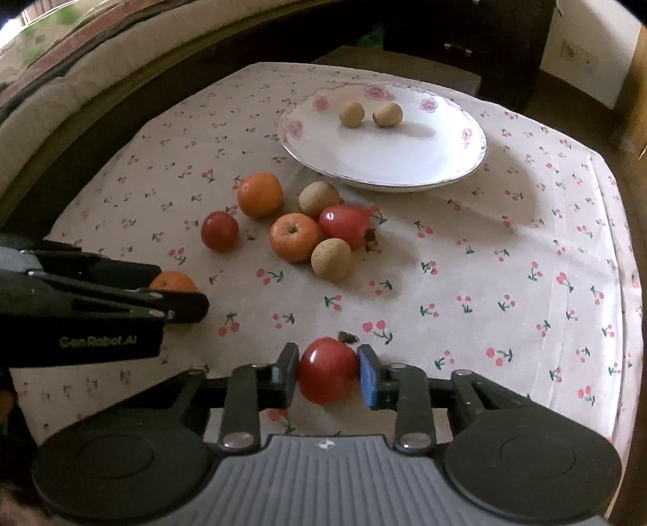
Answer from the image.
the tomato at (328, 371) or the spot at pixel (328, 280) in front: tomato at (328, 371)
camera range to the spot at pixel (372, 331) (millimeters): 179
estimated depth of the spot at pixel (321, 111) (millimeters): 275
nearer item, the spot at pixel (242, 266) vs the spot at pixel (295, 85): spot at pixel (242, 266)
